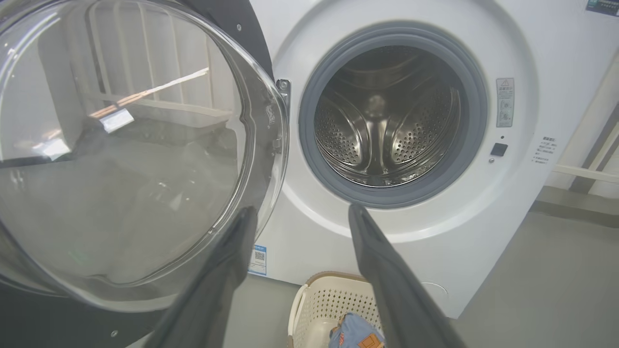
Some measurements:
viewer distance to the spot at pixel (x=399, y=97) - 28.0 in
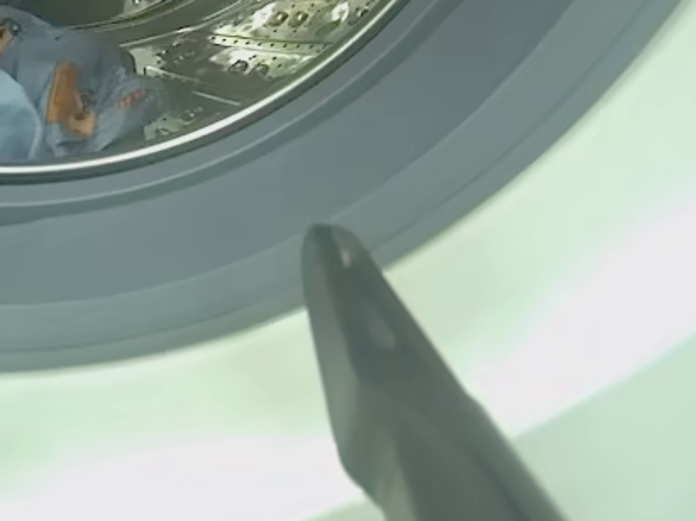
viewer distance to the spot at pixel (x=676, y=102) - 9.0 in
